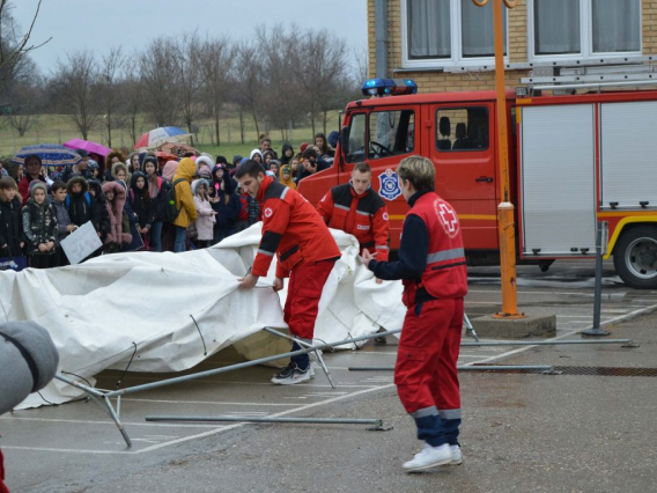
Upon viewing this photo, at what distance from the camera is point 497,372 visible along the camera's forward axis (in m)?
9.98

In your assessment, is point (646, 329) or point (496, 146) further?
point (496, 146)

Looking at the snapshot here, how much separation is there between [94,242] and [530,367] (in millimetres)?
4729

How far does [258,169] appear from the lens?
9712 millimetres

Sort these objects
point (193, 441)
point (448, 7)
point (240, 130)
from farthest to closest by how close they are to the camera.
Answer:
point (240, 130) → point (448, 7) → point (193, 441)

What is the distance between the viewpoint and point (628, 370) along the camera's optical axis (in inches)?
391

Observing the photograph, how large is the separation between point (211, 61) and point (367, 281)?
126ft

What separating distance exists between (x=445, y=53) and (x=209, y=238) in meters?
7.51

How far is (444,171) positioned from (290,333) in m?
7.13

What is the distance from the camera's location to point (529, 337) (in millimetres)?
11926

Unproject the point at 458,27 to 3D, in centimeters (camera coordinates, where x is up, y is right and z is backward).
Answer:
(432, 256, -2267)

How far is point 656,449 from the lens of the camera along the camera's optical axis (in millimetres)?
7156

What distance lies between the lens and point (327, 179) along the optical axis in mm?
17484

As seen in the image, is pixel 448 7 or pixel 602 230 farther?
pixel 448 7

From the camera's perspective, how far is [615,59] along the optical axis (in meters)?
21.9

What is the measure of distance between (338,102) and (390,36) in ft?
82.3

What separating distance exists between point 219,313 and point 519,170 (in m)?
7.66

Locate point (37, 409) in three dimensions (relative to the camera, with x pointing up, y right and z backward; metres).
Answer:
(-1.27, -2.28, -9.02)

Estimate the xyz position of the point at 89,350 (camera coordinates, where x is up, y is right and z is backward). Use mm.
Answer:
(-820, -1892, -9121)

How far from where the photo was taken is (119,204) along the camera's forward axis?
15.3m

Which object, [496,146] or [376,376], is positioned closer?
[376,376]

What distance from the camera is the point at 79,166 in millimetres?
18055

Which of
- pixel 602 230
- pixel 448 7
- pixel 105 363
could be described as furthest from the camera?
pixel 448 7
